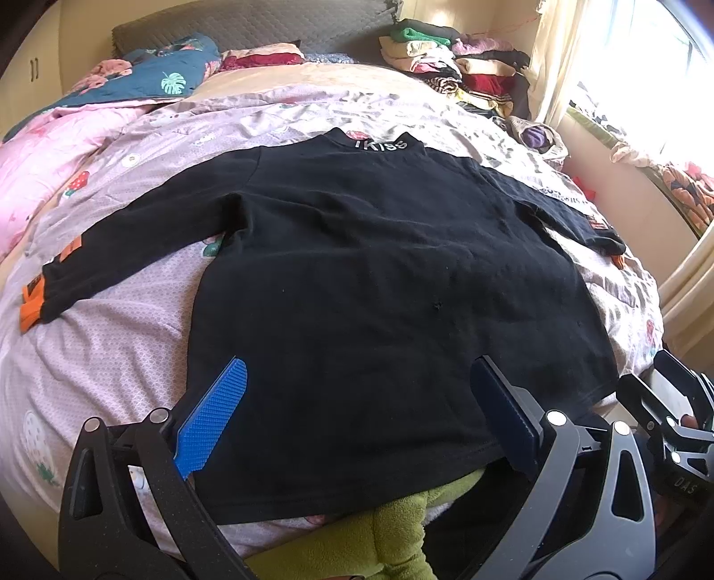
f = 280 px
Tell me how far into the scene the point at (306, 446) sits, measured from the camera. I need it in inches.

5.8 in.

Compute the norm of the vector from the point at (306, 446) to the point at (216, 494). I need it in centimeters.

7.0 cm.

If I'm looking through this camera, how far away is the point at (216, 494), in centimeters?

11.7 cm.

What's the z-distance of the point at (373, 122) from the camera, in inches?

19.2 in.

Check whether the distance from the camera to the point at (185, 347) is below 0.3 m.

Yes.

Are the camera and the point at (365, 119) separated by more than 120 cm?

No.

